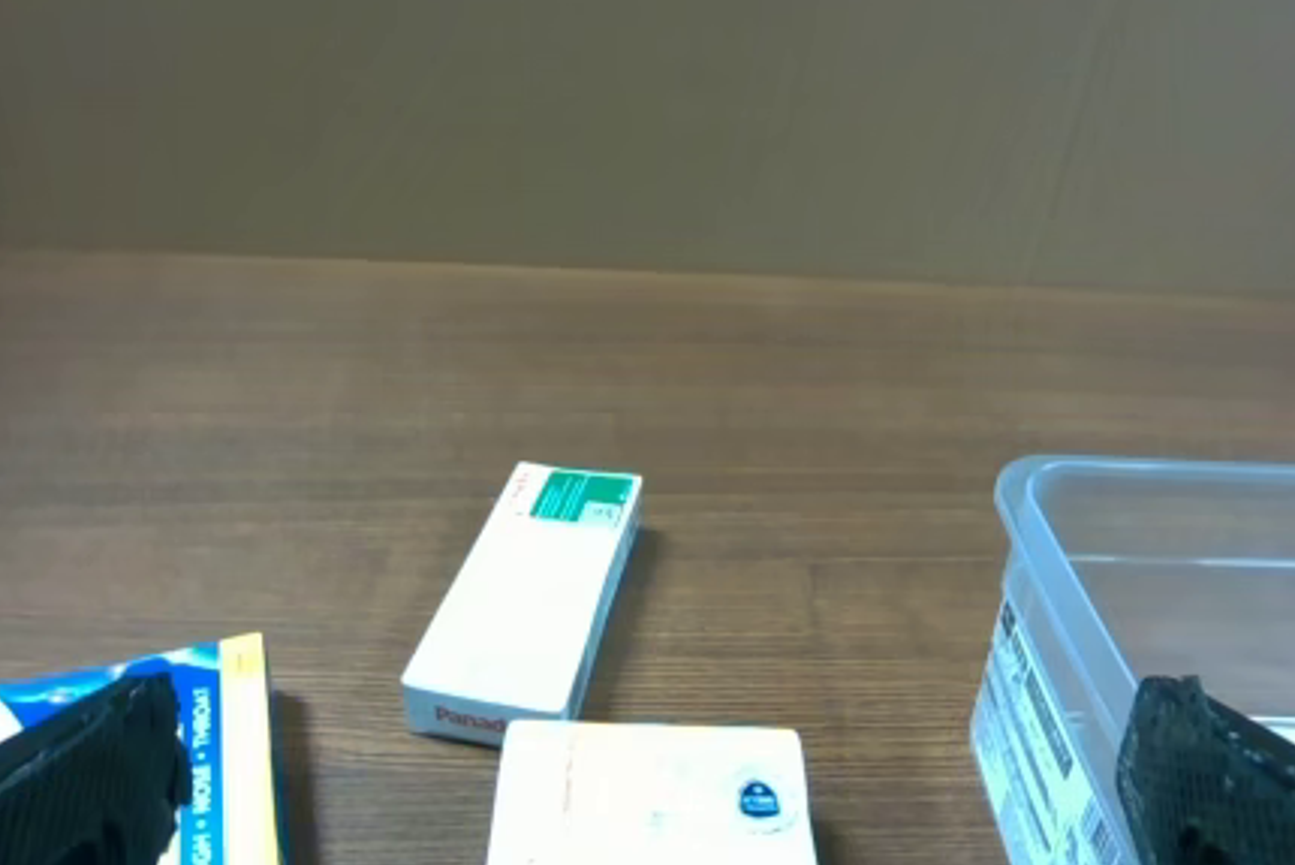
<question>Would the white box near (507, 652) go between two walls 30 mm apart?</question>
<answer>No.</answer>
